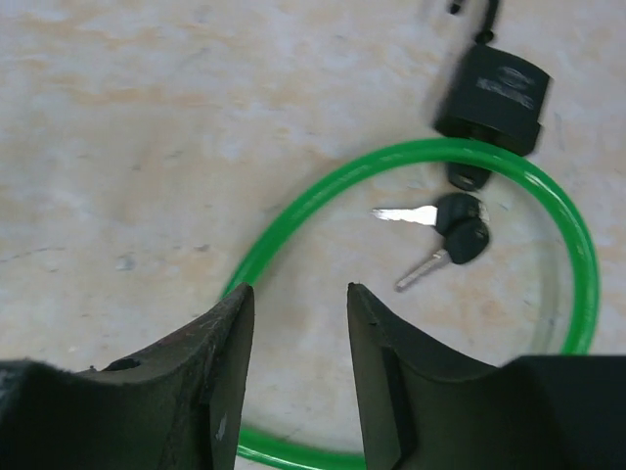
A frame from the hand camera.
Tell me how much farther the gripper must advance to line up with the key at pixel (466, 242). Give it in cm. -> 6.0 centimetres
How far ahead of your fingertips is the black padlock at pixel (492, 105), counting only the way the gripper faces? Give it in cm. -> 10.8 centimetres
Side of the black padlock at pixel (492, 105) with respect to the end effector: left or right? -> right
I need to center on the key at pixel (466, 242). Shift left or right? -> right
